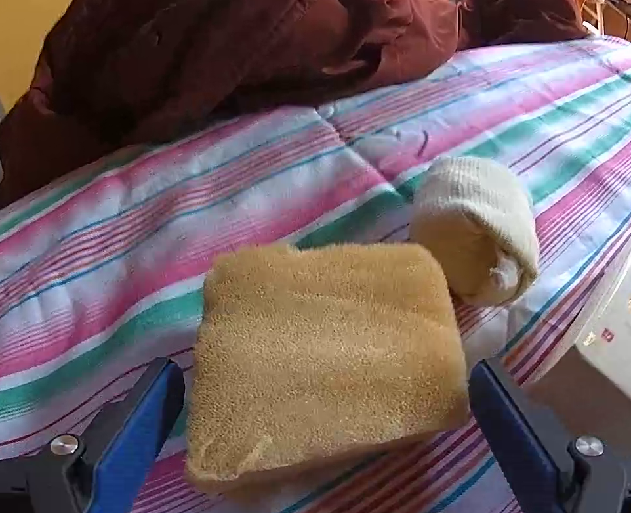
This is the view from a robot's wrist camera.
Operator: How far into the scene is the bed seen at (564, 131), counting from the camera? Roughly is fine. Spell it out.
Robot: twenty-five centimetres
Operator: How far apart are the crumpled maroon duvet seen at (229, 32) and the spot at pixel (334, 403) in real space, point to point? Roughly is fine. Spell it out.
Robot: twenty centimetres
Operator: Compute the depth of the crumpled maroon duvet seen at (229, 32) in camera coordinates. Roughly is fine. Spell it out.
Robot: nineteen centimetres
Operator: What's farther from the viewpoint: the spot at pixel (334, 403) or the spot at pixel (513, 2)?
Robot: the spot at pixel (513, 2)
Operator: distance from camera to the spot at pixel (168, 83)? Roughly is fine. Spell it out.
Robot: twenty-two centimetres
